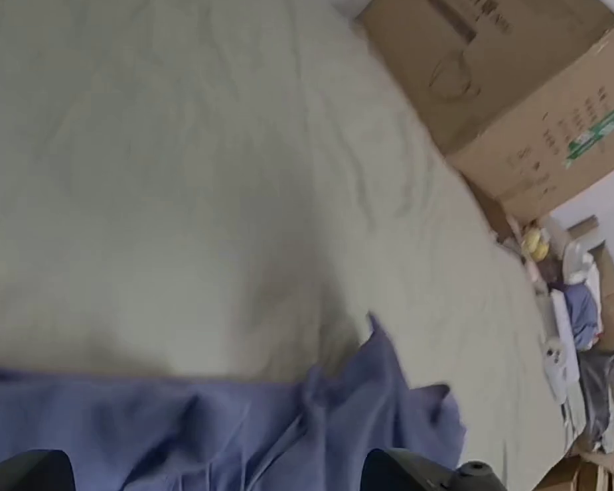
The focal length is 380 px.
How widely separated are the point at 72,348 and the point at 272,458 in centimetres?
12.5

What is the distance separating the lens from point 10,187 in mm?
170

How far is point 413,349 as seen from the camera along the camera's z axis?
35.5 centimetres

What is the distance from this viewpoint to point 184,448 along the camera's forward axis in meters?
0.156

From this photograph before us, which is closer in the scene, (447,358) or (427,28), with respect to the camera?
(447,358)

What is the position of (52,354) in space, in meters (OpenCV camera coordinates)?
(-0.124, 0.053, 0.150)

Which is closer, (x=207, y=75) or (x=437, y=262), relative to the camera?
(x=207, y=75)

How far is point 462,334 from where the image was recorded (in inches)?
17.41

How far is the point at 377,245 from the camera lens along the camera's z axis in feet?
1.285

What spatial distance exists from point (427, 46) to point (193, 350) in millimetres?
900

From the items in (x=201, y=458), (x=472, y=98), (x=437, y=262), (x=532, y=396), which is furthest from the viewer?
(x=472, y=98)

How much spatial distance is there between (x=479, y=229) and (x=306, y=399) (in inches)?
22.88

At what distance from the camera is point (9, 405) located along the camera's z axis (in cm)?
11.5

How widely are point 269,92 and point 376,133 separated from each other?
0.203 metres

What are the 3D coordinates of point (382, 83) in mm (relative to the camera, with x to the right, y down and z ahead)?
(167, -331, 737)

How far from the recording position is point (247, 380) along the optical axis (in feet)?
0.717

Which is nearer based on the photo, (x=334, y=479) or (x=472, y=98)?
(x=334, y=479)

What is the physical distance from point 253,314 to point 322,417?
8.1 centimetres

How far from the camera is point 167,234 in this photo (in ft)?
0.755

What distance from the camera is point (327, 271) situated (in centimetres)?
31.8

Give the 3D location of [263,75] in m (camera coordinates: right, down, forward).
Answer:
(-0.043, -0.201, 0.419)

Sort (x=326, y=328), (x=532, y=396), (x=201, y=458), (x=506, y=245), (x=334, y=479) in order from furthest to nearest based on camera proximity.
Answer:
(x=506, y=245), (x=532, y=396), (x=326, y=328), (x=334, y=479), (x=201, y=458)

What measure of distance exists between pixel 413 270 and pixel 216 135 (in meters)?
0.256
